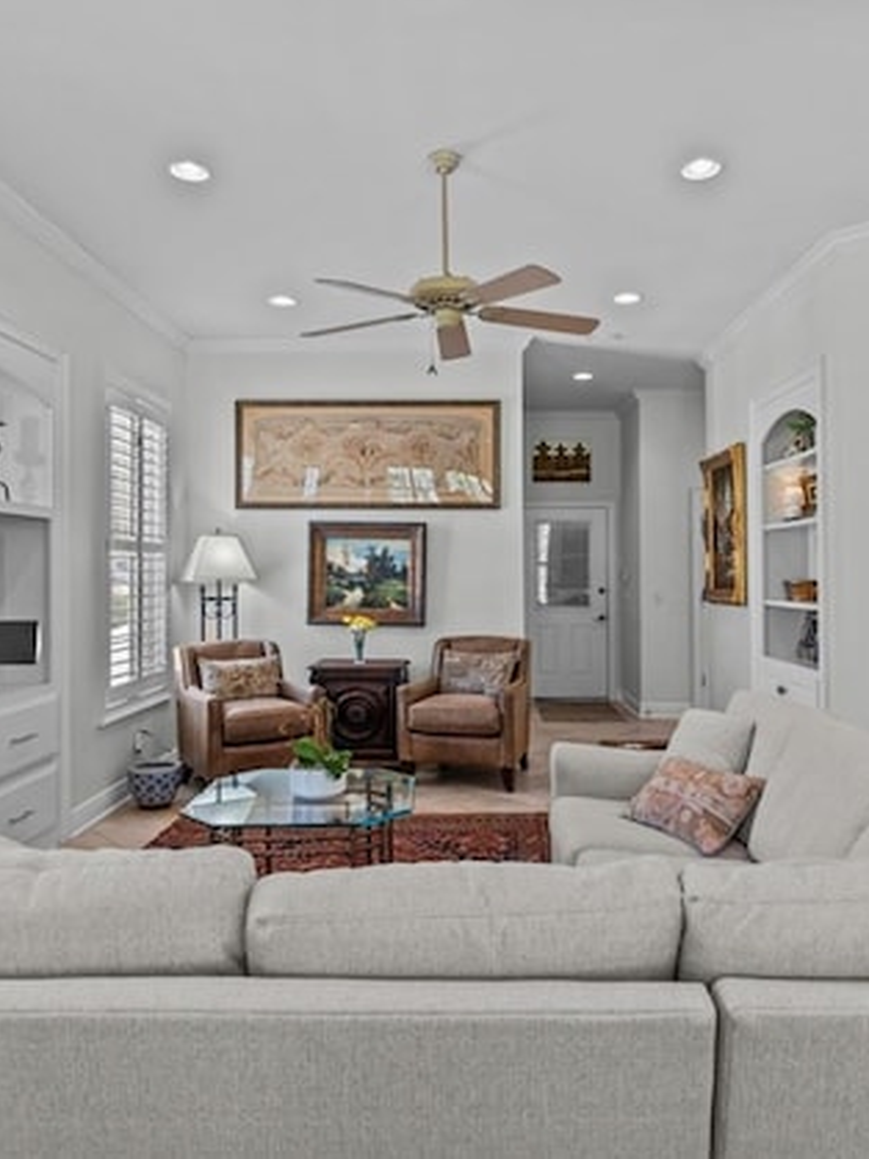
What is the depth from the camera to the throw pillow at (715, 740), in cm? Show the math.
Opposite edges: (672, 731), (750, 749)
Real size parallel to the image plane ~ 28.2 cm
Size in pixels = sqrt((750 - 672)**2 + (749 - 731)**2) = 80 px
Focal length ~ 860 px
Depth = focal length * real size / size in pixels = 860 * 28.2 / 80 = 303.1 cm
